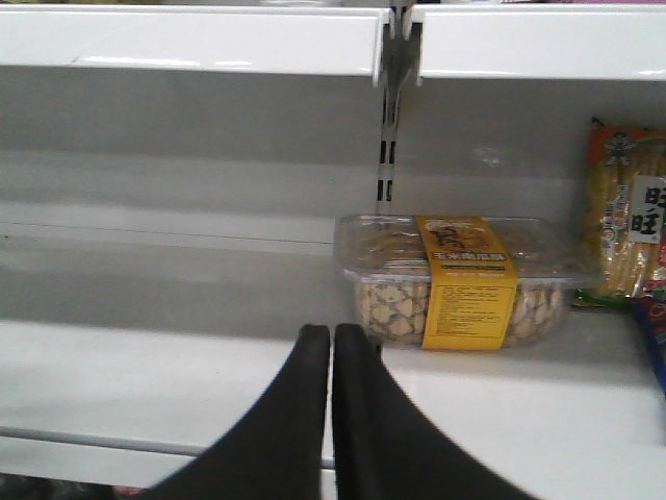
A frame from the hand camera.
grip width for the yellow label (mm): 71
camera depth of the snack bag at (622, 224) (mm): 543
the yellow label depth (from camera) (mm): 440
